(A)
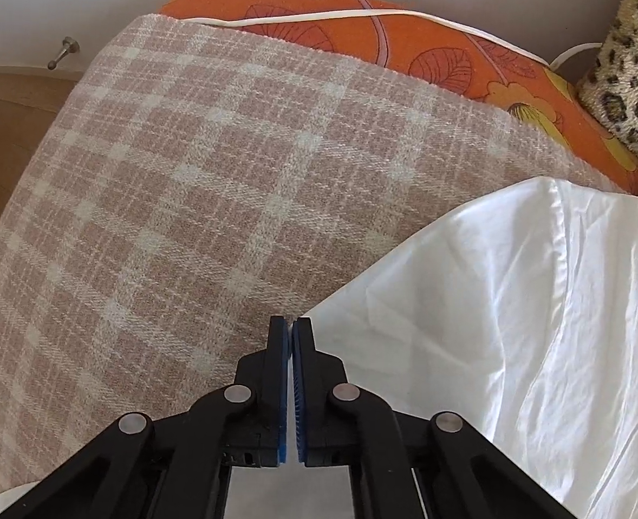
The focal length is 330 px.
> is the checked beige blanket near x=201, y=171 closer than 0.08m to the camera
no
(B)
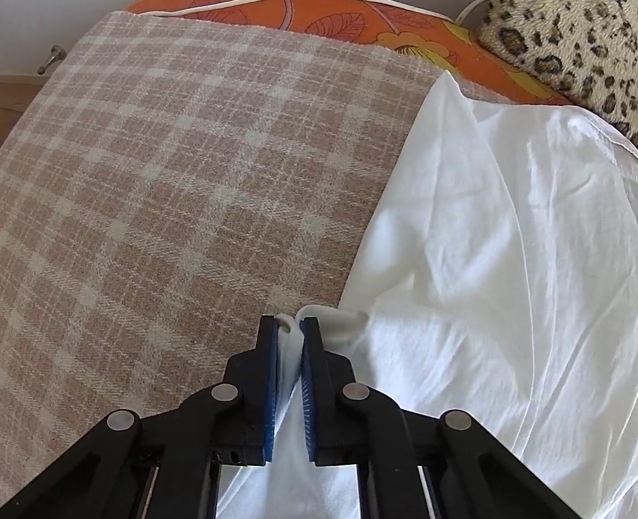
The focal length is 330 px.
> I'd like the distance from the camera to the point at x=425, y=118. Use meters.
about 0.159m
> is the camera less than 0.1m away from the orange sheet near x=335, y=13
no
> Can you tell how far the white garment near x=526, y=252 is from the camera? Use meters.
about 0.150m
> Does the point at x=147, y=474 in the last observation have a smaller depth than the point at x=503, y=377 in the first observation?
yes
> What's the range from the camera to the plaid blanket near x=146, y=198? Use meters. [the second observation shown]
about 0.161m
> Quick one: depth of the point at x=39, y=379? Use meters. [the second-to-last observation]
about 0.123m
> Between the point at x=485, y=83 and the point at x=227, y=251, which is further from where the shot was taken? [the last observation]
the point at x=485, y=83
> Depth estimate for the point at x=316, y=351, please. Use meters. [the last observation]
about 0.098m
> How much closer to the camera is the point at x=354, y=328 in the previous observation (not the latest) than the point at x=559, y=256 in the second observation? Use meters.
0.021m
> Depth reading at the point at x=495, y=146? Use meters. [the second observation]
about 0.172m
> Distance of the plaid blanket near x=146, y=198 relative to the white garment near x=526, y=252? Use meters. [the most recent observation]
about 0.204m
